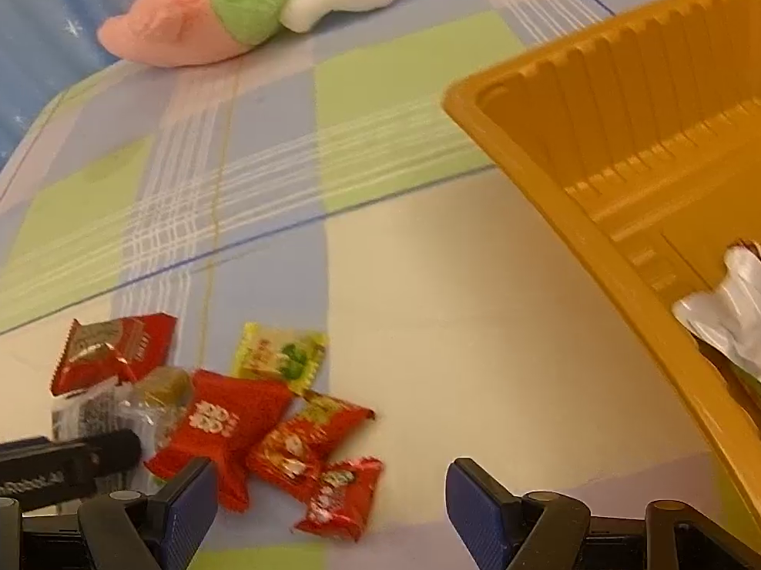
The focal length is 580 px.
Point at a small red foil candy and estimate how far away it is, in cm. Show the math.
Position in the image: (340, 509)
Edges: (316, 488), (371, 504)
Apparent span = √((371 - 316)² + (504 - 488)²) = 57 px
Physical span ≈ 2.1 cm
Depth = focal length × physical span / apparent span = 580 × 2.1 / 57 = 21.4 cm
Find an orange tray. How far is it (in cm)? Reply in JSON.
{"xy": [690, 124], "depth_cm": 24.0}
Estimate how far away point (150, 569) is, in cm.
7.1
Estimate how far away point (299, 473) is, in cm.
21.4
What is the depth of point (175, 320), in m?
0.310
